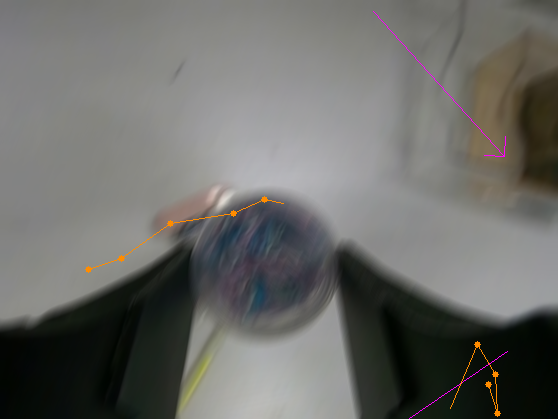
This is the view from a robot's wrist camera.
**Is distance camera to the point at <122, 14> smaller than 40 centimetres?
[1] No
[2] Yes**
2

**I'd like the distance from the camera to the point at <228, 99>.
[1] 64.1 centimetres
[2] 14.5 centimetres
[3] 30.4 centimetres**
3

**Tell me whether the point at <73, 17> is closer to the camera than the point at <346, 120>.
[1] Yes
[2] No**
1

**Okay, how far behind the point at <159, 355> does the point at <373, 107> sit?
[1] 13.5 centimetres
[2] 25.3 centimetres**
2

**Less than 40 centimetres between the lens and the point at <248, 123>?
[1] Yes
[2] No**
1

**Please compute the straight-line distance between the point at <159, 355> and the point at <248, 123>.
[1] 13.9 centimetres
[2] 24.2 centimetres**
2

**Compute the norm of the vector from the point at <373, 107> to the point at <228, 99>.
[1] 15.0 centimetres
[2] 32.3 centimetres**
1

